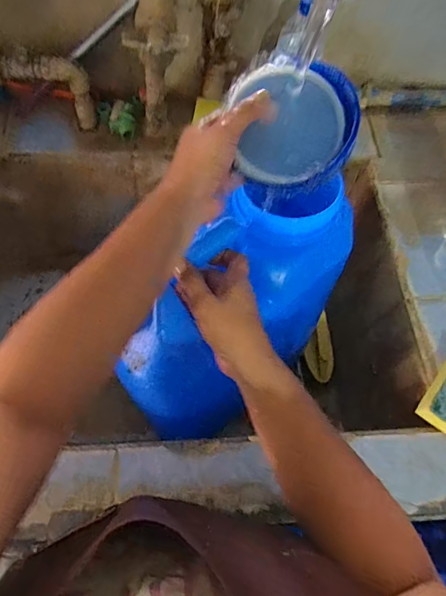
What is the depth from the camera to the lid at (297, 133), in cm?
36.6
